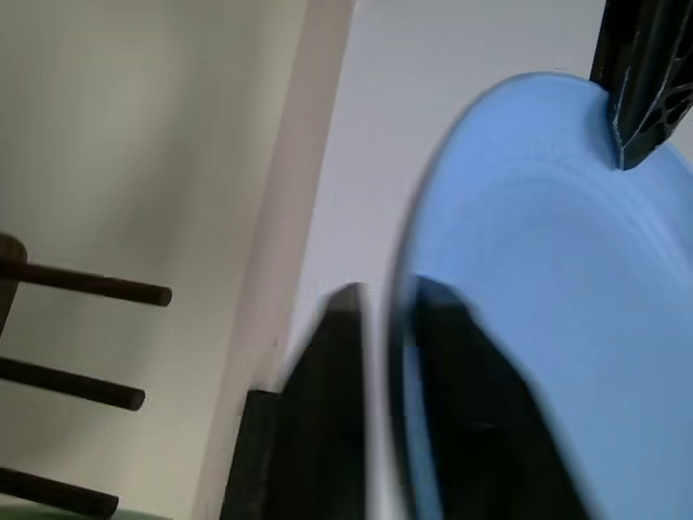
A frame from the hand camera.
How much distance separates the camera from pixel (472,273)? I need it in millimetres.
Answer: Looks like 123 mm.
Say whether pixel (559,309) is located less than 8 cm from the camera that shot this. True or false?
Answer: false
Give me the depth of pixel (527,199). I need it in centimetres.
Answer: Somewhere near 14.5 cm.
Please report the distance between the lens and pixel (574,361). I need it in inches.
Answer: It's about 5.6 in away.
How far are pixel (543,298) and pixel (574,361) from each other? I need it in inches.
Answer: I get 0.9 in.
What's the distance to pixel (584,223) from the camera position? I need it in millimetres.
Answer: Depth: 162 mm.
